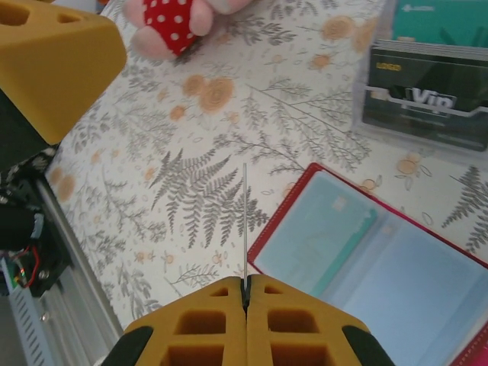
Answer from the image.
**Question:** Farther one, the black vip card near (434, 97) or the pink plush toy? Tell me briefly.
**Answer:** Probably the pink plush toy.

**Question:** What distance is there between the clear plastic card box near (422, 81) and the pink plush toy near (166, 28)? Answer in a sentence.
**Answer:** That's roughly 27.8 centimeters.

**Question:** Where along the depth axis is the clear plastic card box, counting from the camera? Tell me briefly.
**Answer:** Around 19.9 centimeters.

